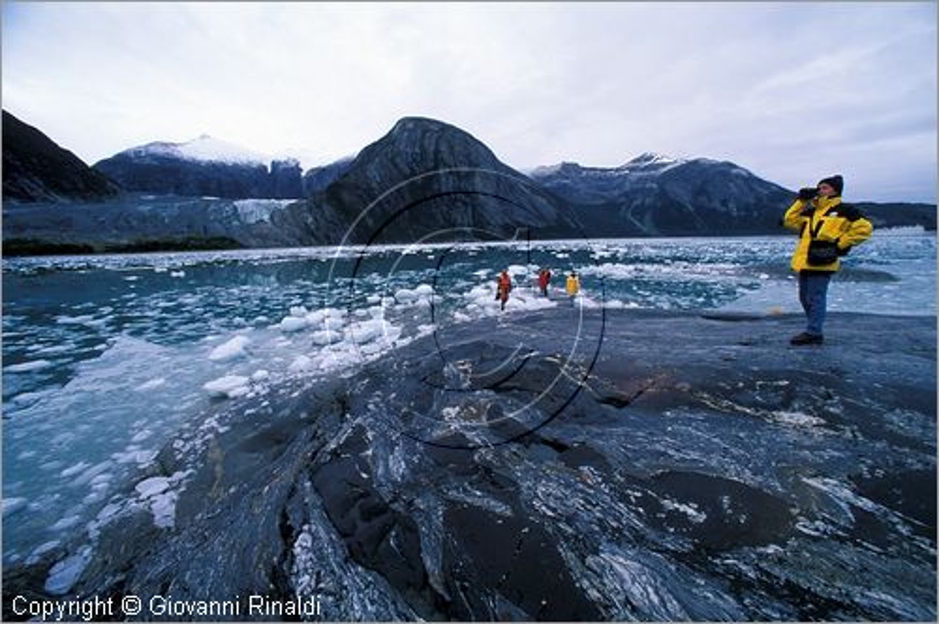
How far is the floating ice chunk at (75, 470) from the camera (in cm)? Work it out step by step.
Endpoints: (62, 476), (88, 464)
Physical span ~ 33.0 cm
Span in pixels = sqrt((88 - 62)**2 + (476 - 464)**2) = 29 px
Focal length ~ 410 px
Distance = focal length * physical span / span in pixels = 410 * 33.0 / 29 = 466.6 cm
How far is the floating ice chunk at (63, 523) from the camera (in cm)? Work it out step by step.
Endpoints: (51, 527), (79, 519)
Physical span ~ 26.2 cm
Span in pixels = sqrt((79 - 51)**2 + (527 - 519)**2) = 29 px
Distance = focal length * physical span / span in pixels = 410 * 26.2 / 29 = 370.4 cm
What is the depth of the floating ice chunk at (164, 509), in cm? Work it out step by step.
Endpoints: (163, 493), (163, 528)
Physical span ~ 31.9 cm
Span in pixels = 528 - 493 = 35 px
Distance = focal length * physical span / span in pixels = 410 * 31.9 / 35 = 373.7 cm
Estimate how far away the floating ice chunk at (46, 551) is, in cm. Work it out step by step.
Endpoints: (26, 560), (61, 548)
Physical span ~ 30.3 cm
Span in pixels = sqrt((61 - 26)**2 + (560 - 548)**2) = 37 px
Distance = focal length * physical span / span in pixels = 410 * 30.3 / 37 = 335.8 cm
